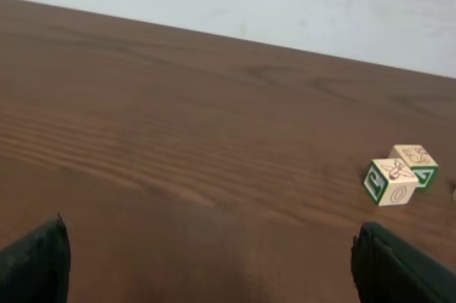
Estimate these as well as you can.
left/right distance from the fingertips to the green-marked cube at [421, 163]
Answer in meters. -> 0.189 m to the right
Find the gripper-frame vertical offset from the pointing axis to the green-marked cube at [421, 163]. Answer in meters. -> 0.132 m down
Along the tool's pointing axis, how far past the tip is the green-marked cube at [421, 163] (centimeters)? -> 22.3 cm
